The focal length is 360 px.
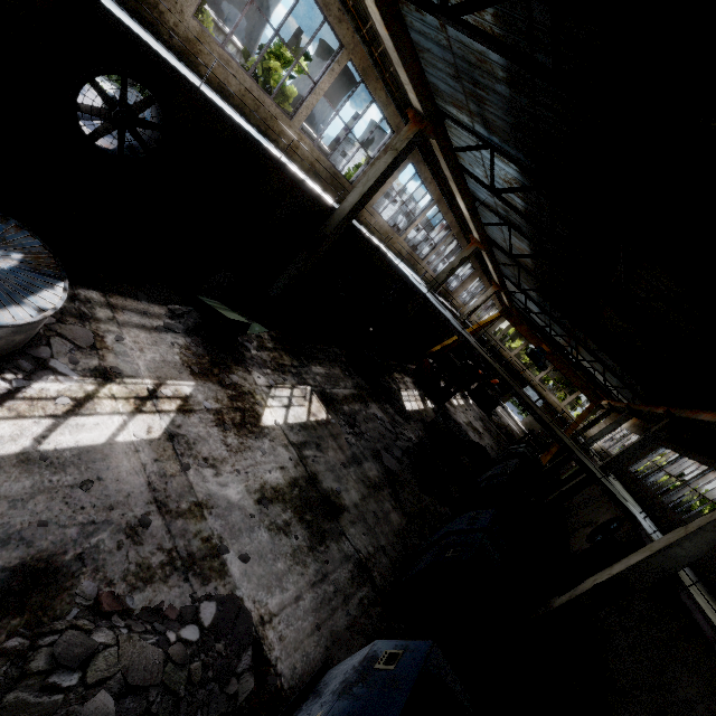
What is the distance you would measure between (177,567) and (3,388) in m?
3.20

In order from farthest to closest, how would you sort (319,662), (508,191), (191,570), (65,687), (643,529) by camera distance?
(508,191)
(643,529)
(319,662)
(191,570)
(65,687)

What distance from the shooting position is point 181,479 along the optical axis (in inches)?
217

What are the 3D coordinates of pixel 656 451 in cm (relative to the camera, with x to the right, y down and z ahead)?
(1975, 619, 2372)

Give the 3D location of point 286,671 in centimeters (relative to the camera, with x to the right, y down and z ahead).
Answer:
(-92, 407, 464)

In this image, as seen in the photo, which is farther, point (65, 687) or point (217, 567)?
point (217, 567)

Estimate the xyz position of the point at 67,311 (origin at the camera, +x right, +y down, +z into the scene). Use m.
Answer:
(-5.05, -0.81, 6.22)

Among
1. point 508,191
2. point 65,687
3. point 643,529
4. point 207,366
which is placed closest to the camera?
point 65,687

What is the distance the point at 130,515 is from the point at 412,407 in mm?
13205

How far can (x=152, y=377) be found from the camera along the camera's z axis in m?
6.55

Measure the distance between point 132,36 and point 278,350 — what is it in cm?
732

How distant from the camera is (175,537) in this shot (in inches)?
190

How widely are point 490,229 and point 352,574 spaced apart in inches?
923

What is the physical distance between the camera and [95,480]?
182 inches

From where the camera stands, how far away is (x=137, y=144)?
33.5 ft

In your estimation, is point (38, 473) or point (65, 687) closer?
point (65, 687)

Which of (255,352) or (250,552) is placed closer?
(250,552)

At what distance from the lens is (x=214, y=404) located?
284 inches

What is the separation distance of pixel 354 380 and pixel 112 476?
9.48 meters

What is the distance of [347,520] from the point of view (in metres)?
7.62

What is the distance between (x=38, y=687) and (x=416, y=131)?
1340 cm

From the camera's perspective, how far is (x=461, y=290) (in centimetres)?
3216

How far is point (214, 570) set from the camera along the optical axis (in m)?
4.89
